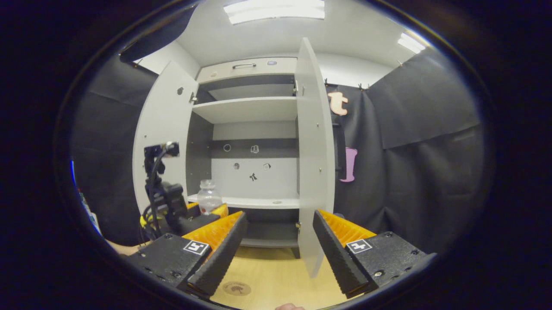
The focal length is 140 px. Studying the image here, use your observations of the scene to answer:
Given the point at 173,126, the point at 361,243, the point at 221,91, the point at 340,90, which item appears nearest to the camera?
the point at 361,243

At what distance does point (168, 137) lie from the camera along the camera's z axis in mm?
377

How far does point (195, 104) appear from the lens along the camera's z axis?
0.51m

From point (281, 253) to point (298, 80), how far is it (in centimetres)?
86.4

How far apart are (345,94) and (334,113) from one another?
0.909 ft

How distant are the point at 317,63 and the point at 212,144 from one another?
27.96 inches

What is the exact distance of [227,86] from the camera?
572 mm

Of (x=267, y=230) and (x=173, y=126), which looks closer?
(x=173, y=126)

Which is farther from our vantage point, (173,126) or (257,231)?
(257,231)

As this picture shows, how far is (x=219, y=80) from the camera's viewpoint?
1.645ft

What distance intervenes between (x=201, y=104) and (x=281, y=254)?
2.847 ft

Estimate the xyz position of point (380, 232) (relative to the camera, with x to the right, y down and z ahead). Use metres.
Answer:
(0.965, 0.786, 0.827)

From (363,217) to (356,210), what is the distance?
0.385 feet

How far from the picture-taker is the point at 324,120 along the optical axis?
226 millimetres

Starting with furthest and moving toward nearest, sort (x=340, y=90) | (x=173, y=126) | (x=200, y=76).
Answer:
(x=340, y=90) → (x=200, y=76) → (x=173, y=126)

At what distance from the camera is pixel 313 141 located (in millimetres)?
299

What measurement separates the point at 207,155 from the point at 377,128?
128.6cm

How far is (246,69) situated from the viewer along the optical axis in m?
0.49

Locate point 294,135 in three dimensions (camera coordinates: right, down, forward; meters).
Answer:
(0.098, -0.138, 0.734)

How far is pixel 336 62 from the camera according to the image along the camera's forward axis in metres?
1.11

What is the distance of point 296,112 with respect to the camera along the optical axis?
2.003ft

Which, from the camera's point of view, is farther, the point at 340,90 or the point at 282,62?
the point at 340,90

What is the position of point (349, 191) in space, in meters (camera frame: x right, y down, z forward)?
(0.569, 0.294, 0.948)
